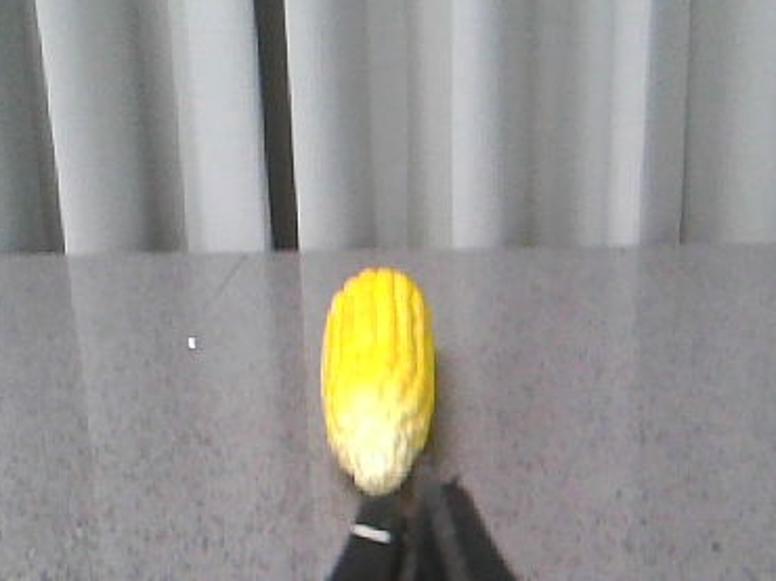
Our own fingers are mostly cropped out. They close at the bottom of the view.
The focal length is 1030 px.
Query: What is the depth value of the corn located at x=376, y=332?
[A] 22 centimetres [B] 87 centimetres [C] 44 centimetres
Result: C
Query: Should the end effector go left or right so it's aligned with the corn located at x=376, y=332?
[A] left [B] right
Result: A
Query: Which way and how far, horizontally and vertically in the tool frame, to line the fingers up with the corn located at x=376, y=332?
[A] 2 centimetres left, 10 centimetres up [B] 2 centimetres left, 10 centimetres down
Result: B
